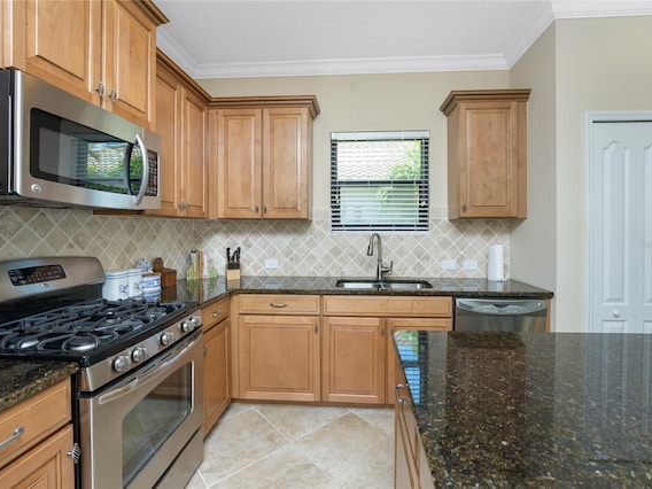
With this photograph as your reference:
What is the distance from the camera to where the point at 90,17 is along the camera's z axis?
1.45m

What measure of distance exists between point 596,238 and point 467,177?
0.93 meters

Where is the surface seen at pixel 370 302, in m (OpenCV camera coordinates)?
(0.32, 0.42, 2.54)

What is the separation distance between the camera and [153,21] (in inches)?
74.0

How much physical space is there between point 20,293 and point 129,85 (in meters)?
1.08

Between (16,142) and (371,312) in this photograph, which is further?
(371,312)

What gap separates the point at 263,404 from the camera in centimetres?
268

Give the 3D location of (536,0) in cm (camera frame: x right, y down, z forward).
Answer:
(138, -160, 235)

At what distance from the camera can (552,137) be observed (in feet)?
7.97

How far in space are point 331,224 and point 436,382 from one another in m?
2.31

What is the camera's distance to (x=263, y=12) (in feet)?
7.85

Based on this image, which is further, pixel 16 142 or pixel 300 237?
pixel 300 237

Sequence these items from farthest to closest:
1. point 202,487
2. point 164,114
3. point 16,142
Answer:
point 164,114, point 202,487, point 16,142

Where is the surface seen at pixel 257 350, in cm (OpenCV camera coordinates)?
(-51, 79, 259)

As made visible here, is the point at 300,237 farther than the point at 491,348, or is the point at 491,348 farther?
the point at 300,237

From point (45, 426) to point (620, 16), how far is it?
3.67m

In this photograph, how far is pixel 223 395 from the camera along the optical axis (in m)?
2.44

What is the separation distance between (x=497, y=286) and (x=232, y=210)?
2161mm

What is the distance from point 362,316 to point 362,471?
955mm

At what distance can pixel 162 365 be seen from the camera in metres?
1.51

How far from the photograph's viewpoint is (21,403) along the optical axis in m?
0.92

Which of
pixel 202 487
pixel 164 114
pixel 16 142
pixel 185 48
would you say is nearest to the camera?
pixel 16 142

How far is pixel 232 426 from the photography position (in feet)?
7.81
